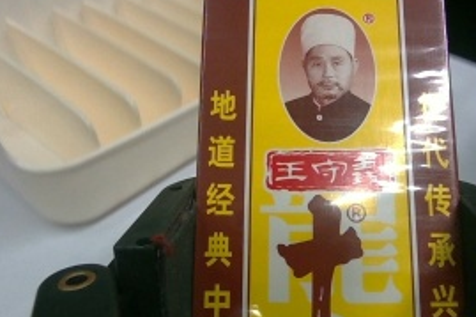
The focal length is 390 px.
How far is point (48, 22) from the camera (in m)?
0.256
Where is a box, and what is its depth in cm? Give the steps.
Position in the image: (330, 294)
Opposite edges: (197, 193), (457, 193)
Apparent size = 457 - 197 = 260 px
True size ≈ 5.2 cm
Depth = focal length · true size / apparent size = 390 · 5.2 / 260 = 7.8 cm
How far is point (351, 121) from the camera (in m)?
0.080
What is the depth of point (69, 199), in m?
0.190
